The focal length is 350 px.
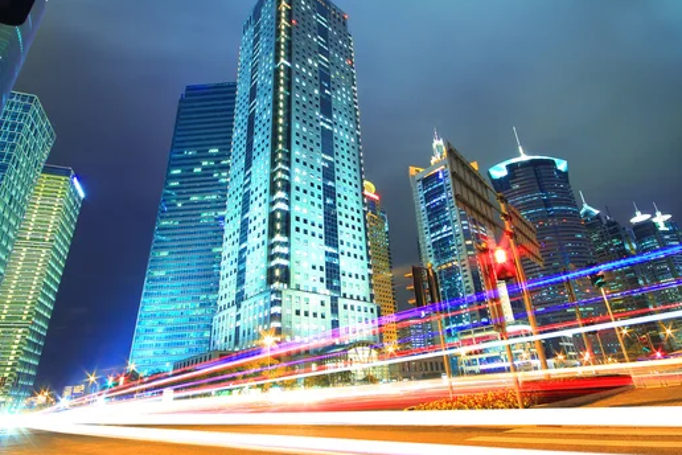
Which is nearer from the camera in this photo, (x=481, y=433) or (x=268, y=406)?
(x=481, y=433)

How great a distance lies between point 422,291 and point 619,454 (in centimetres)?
1179

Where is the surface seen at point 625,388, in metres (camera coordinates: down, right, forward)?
(9.05, 16.08, 19.19)

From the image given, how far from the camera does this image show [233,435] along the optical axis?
11604 mm

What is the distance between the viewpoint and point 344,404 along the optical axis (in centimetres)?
2693

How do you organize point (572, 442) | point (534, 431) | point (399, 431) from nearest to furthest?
point (572, 442) < point (534, 431) < point (399, 431)

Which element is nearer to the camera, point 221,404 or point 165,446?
point 165,446

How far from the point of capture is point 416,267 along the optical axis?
18.0 meters

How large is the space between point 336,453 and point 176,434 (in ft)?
26.1

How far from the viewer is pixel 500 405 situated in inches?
484

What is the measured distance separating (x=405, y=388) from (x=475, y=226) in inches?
1236

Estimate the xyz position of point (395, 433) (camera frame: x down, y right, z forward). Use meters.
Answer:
(6.14, 1.66, 10.38)

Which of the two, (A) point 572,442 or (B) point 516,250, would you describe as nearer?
(A) point 572,442

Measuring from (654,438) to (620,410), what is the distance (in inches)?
71.3

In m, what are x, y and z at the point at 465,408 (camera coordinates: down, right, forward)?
(6.73, 4.68, 12.88)

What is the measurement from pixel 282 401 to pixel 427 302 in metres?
26.1

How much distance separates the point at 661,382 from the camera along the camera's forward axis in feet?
67.4

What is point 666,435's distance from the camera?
698cm

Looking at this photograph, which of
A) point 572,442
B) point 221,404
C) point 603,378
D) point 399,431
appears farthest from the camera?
point 221,404

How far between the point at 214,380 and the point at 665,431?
84.0 m

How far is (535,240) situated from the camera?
20.6m

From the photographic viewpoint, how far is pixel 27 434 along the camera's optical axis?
766 inches

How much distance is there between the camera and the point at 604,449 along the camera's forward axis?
245 inches
